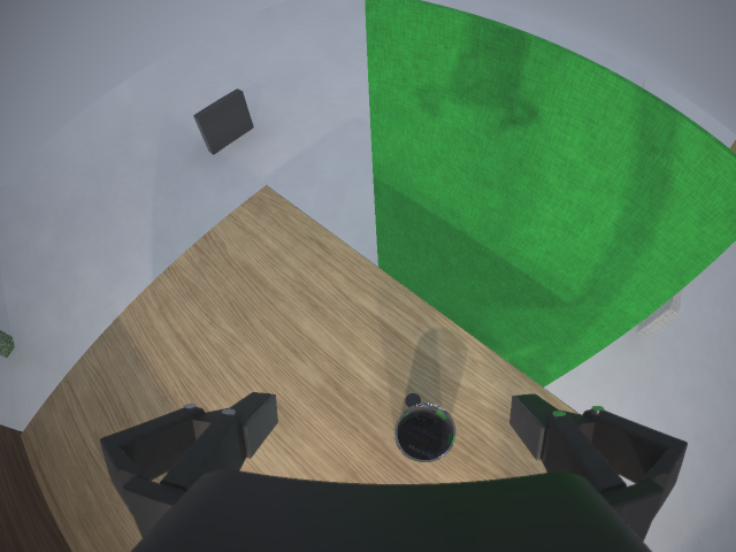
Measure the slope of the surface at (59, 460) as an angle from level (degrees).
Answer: 0
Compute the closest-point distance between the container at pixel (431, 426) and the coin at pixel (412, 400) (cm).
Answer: 1
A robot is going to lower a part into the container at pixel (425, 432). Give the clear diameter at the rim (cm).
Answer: 7
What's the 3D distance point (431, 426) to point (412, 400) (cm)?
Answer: 5
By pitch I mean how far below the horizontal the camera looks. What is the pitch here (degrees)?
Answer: 59
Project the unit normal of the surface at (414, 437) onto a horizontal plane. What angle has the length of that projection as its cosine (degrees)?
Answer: 90
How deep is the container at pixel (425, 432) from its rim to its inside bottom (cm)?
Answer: 8
